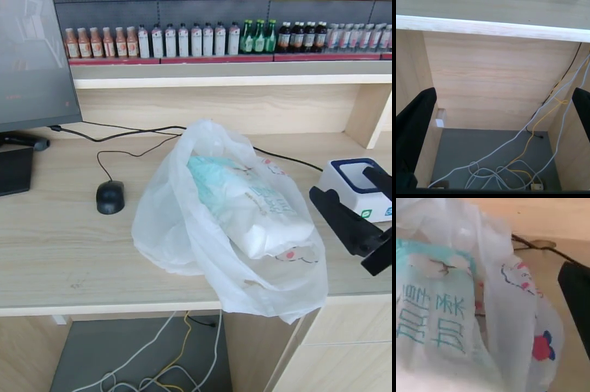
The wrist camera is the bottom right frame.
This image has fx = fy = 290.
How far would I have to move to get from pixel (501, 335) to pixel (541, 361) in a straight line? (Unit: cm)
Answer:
2.9 centimeters.
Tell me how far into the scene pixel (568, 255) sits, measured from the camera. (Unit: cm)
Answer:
48.1 centimeters.
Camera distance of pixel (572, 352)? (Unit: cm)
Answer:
29.0 centimeters.
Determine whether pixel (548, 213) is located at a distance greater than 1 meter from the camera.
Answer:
Nope.
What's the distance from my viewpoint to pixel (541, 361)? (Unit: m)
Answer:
0.192 meters.
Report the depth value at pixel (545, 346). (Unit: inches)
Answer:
7.8 inches.
